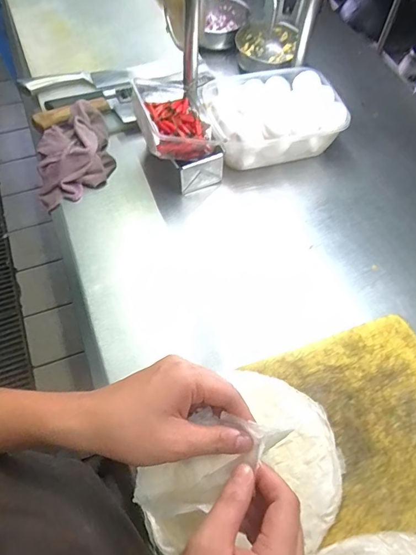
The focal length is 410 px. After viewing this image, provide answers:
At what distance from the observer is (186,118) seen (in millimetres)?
689

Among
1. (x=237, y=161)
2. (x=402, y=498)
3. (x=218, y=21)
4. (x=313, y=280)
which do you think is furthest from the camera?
(x=218, y=21)

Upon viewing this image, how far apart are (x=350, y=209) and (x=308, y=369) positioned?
12.32 inches

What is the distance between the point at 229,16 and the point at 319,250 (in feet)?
2.162

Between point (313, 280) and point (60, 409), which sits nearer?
point (60, 409)

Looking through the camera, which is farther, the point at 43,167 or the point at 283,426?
the point at 43,167

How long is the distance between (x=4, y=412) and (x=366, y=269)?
1.751 ft

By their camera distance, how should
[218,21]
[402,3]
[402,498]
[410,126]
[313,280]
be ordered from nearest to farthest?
[402,498] < [313,280] < [410,126] < [218,21] < [402,3]

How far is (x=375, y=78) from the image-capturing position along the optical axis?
88.6cm

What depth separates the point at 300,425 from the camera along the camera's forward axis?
482 mm

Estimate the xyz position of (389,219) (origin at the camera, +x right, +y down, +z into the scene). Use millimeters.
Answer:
(310, -98, 705)

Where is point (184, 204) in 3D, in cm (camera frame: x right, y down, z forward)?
(-4.1, -12.5, 70.5)

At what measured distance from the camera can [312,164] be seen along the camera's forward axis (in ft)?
2.457

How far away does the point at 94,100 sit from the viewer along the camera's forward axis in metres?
0.762

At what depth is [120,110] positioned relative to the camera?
772mm

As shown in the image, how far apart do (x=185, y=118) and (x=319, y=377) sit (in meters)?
0.460

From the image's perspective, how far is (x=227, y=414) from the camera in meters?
0.336

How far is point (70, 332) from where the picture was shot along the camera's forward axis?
57.63 inches

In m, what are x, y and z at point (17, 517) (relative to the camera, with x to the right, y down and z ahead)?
(-0.110, 0.139, 0.240)

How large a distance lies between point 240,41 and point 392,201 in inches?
18.92

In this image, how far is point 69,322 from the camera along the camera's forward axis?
4.890 feet

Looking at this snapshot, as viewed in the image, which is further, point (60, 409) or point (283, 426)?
point (283, 426)

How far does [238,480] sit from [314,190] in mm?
535
